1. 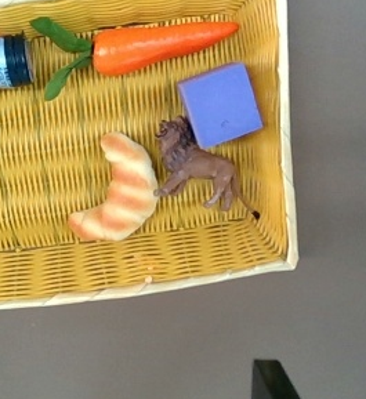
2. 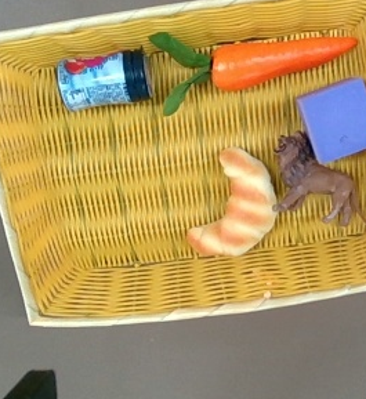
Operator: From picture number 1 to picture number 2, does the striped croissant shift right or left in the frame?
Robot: right
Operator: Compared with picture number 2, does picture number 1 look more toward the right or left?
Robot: right
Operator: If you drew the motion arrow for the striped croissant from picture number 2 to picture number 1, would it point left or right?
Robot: left
